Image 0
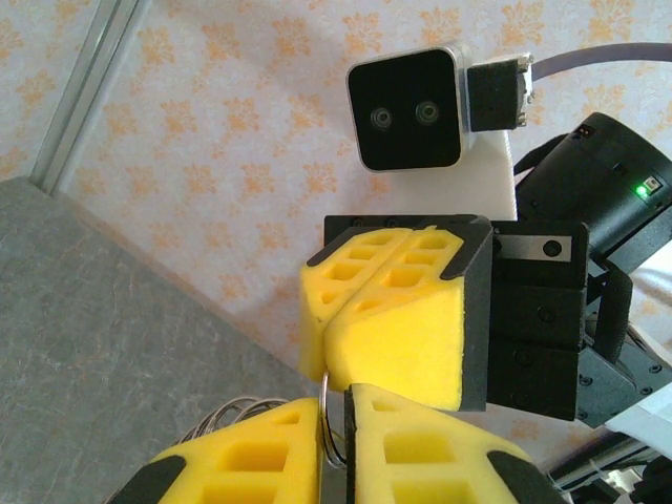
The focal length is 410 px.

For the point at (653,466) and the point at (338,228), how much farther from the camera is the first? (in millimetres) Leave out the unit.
190

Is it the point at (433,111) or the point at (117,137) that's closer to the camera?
point at (433,111)

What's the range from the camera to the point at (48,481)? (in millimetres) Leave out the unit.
387

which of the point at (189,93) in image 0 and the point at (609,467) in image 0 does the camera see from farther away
point at (609,467) in image 0

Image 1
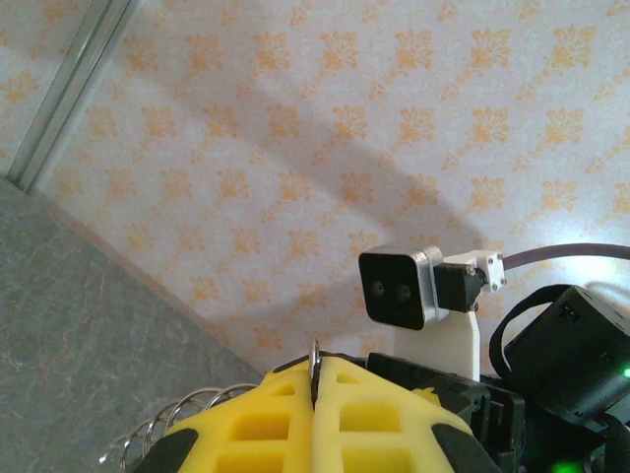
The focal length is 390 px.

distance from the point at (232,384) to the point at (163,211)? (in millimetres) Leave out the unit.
300

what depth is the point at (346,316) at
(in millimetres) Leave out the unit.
657

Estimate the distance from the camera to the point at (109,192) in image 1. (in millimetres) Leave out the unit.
633

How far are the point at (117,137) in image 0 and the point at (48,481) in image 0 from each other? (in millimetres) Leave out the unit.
463

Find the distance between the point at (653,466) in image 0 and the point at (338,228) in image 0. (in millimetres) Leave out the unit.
400

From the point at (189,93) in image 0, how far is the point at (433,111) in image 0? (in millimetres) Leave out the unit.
522

